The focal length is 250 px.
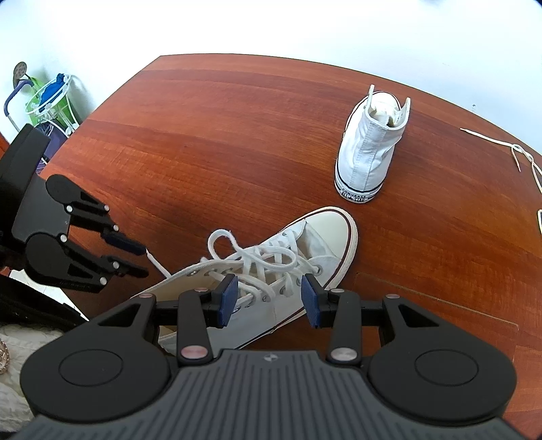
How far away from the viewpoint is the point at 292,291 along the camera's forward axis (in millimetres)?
210

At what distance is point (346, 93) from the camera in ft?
1.529

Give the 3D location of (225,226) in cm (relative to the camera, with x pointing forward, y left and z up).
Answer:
(33.7, 5.7, -0.9)

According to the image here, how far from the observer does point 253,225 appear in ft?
1.097

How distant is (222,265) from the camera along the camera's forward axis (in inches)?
7.23

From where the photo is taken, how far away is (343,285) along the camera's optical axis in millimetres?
284

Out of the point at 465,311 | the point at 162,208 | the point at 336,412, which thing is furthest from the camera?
the point at 162,208

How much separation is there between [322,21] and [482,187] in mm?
487

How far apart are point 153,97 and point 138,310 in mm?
626

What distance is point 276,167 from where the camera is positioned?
1.246 ft

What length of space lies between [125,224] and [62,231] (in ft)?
0.583

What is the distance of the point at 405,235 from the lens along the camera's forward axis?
12.03 inches

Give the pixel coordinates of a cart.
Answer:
(44, 101)

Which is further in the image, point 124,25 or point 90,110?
point 90,110

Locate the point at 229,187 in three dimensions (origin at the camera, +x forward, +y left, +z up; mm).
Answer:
(369, 57, 48)

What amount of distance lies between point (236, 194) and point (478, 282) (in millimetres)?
379

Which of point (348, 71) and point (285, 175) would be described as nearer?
point (285, 175)

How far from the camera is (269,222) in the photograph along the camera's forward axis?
33.5cm

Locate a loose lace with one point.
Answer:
[515, 152]
